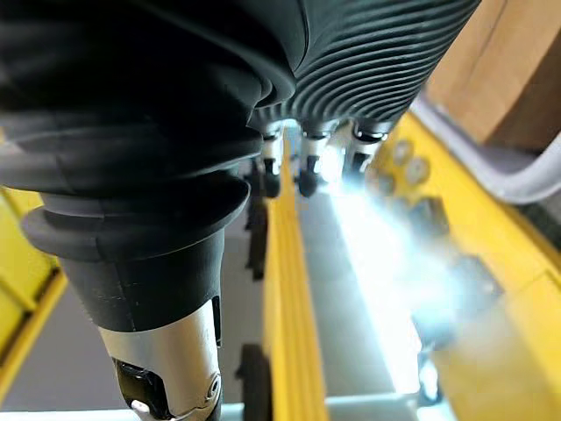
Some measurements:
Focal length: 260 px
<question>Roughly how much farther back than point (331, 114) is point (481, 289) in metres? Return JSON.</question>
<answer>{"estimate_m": 0.482}</answer>
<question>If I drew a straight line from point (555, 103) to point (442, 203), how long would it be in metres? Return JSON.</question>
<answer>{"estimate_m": 0.482}</answer>
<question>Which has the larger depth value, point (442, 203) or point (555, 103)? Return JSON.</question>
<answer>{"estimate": "point (442, 203)"}</answer>
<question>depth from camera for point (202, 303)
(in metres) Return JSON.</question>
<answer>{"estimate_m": 0.067}</answer>
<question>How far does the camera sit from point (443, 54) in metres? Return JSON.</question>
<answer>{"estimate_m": 0.068}</answer>
